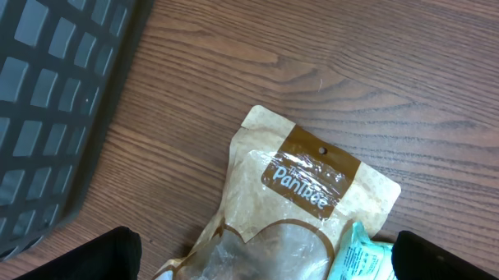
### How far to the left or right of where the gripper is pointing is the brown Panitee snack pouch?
3.4 cm to the right

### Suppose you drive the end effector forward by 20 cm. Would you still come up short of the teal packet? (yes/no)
no

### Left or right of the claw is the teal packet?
right

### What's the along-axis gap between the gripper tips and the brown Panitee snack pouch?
about 12.2 cm

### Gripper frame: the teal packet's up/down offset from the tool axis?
11.3 cm down

